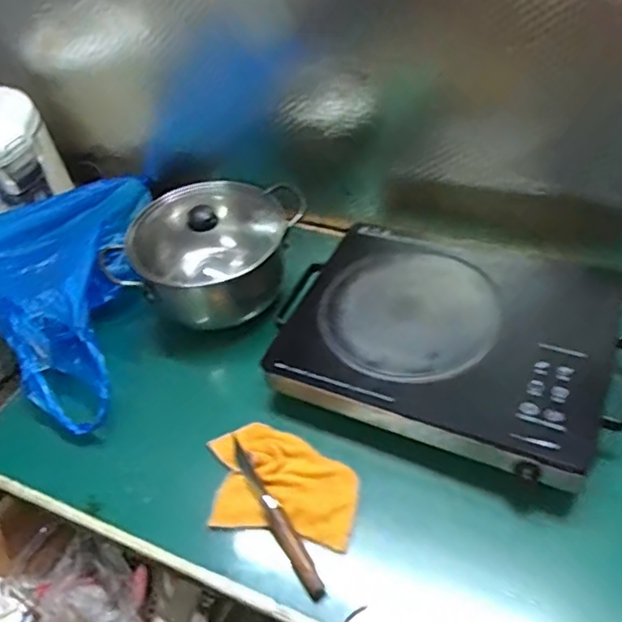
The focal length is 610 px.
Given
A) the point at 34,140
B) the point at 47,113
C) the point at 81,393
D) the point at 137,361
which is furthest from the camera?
the point at 47,113

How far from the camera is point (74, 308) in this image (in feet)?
2.660

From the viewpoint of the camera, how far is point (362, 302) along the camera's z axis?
824 millimetres

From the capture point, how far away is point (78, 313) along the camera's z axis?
2.677 feet

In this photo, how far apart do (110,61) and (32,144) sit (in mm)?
196

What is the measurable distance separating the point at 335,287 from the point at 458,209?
0.238m

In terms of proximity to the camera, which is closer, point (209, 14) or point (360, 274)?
point (360, 274)

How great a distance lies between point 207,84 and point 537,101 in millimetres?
597

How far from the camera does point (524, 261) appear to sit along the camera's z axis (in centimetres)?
90.6

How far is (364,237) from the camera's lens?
0.932m

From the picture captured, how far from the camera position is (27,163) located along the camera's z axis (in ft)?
3.231

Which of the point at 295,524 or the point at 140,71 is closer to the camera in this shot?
the point at 295,524

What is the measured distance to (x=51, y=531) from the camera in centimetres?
81.9

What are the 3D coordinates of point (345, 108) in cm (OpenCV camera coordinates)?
(5.0, -29.4, 88.3)

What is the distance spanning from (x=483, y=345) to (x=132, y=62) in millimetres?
762

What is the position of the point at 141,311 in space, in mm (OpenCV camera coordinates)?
(-265, 1, 952)

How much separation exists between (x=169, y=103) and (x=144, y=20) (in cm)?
18.1

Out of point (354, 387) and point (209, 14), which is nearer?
point (354, 387)

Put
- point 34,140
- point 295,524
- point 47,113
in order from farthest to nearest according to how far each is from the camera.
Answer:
point 47,113
point 34,140
point 295,524

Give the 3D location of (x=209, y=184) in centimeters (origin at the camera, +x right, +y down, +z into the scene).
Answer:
(-15.5, -19.2, 92.8)

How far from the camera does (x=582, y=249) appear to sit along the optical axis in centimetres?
88.0

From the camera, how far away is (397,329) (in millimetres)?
786

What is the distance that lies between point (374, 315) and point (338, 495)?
237mm
